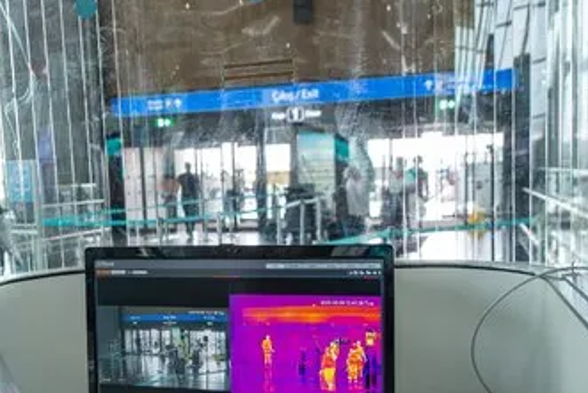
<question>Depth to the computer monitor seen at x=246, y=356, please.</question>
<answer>~153 cm.</answer>
